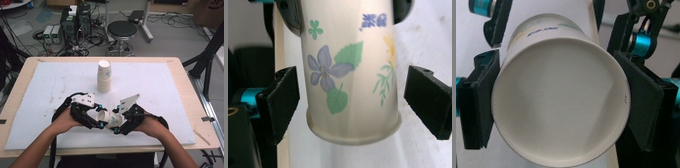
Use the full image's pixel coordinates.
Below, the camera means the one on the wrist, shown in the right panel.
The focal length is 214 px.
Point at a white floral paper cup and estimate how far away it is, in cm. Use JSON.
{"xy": [560, 97], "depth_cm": 8.4}
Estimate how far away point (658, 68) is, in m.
1.037
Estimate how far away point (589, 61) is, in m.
0.081
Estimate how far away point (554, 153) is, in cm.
8.7
